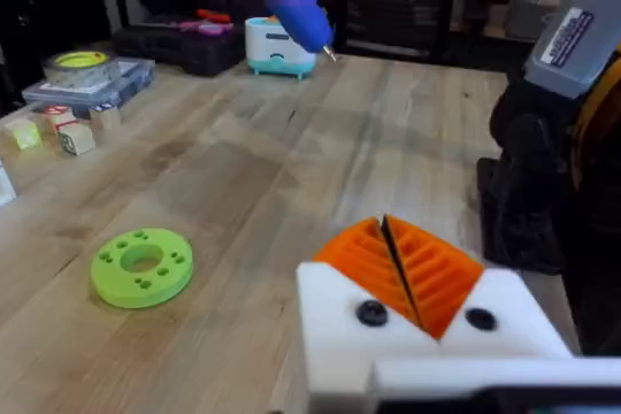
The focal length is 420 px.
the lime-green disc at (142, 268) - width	3.4 inches
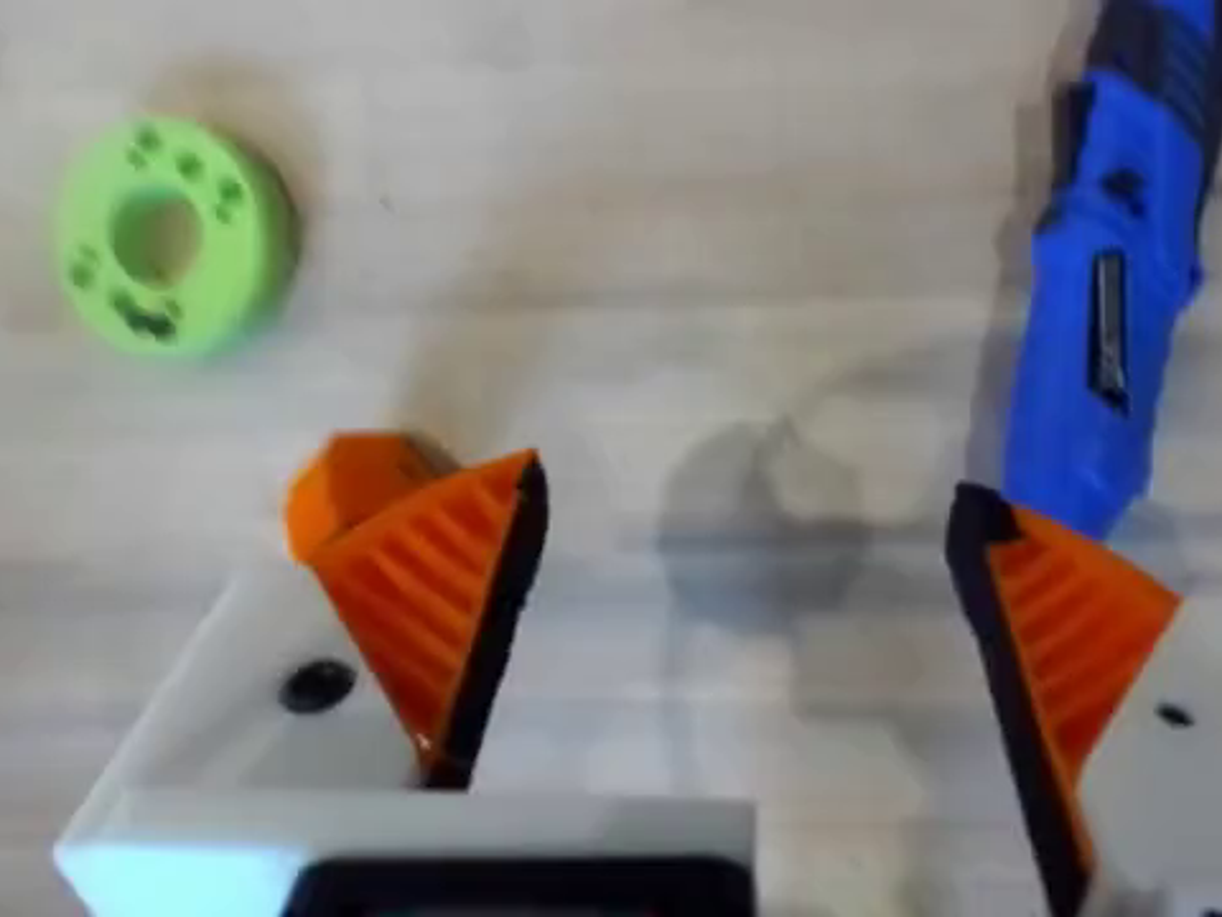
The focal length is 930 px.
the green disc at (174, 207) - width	3.5 inches
